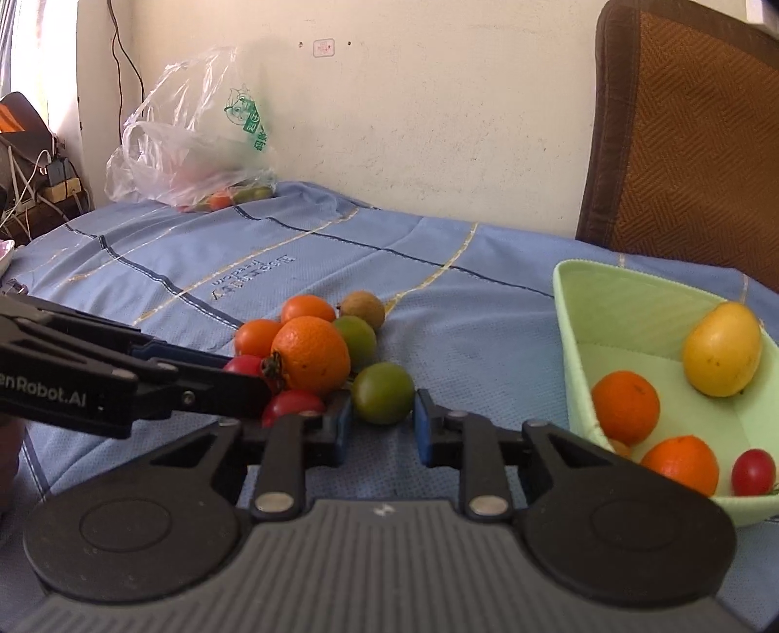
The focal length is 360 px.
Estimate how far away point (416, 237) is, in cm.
36.6
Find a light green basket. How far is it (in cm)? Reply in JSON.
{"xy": [621, 319], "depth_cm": 20.1}
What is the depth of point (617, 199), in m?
0.27
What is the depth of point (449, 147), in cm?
35.7
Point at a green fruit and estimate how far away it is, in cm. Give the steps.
Location: (382, 390)
Opposite edges: (383, 362), (383, 424)
Apparent size = 424 − 362 = 62 px
True size ≈ 2.6 cm
Distance = focal length × true size / apparent size = 360 × 2.6 / 62 = 15.1 cm
